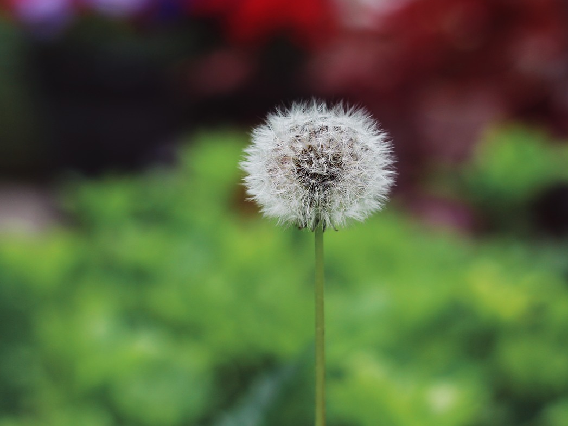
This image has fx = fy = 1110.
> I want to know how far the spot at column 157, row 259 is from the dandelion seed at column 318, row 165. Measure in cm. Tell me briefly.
approx 15.5 centimetres
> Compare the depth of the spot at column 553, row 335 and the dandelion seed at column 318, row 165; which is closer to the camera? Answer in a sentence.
It looks like the dandelion seed at column 318, row 165 is nearer.
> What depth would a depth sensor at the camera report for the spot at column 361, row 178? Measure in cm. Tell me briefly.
33.1 centimetres or so.
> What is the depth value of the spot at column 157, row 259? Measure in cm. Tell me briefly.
About 46.2 centimetres from the camera.
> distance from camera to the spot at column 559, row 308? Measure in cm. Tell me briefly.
Roughly 43.2 centimetres.
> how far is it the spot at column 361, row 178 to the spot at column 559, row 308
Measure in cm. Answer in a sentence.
I'd say 13.8 centimetres.
